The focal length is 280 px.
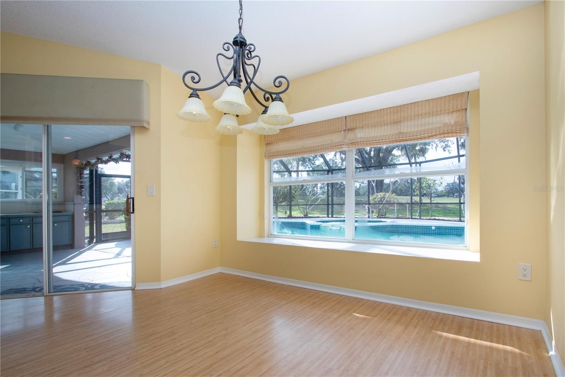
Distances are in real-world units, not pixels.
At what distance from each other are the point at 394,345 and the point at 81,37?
424 cm

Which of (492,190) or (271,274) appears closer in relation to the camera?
(492,190)

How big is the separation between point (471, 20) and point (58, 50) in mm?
4305

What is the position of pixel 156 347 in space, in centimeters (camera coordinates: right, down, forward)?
(-93, 117, 206)

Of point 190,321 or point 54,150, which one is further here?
point 54,150

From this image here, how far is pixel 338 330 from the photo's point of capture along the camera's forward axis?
7.57 ft

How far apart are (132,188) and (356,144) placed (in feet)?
9.43

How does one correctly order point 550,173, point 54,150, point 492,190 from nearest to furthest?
point 550,173 < point 492,190 < point 54,150

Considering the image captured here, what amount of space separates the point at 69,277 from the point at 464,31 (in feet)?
16.1

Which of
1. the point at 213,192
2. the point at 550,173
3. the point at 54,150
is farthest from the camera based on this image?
the point at 213,192

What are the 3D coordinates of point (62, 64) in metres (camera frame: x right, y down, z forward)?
(-2.52, -1.42, 3.21)

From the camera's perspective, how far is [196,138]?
13.0 ft

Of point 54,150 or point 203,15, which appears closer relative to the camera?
point 203,15

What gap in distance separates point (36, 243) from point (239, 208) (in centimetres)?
241

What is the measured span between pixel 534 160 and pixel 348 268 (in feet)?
6.39

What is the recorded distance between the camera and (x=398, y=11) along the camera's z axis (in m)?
2.38

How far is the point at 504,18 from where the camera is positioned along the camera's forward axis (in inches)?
93.4

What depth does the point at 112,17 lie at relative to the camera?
267 cm

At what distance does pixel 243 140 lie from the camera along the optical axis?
429 cm

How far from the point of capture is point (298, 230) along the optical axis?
4.28 m

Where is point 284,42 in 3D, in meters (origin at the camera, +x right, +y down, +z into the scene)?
(0.02, -1.50, 2.87)

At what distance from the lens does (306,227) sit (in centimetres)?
421

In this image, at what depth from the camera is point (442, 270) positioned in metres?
2.61
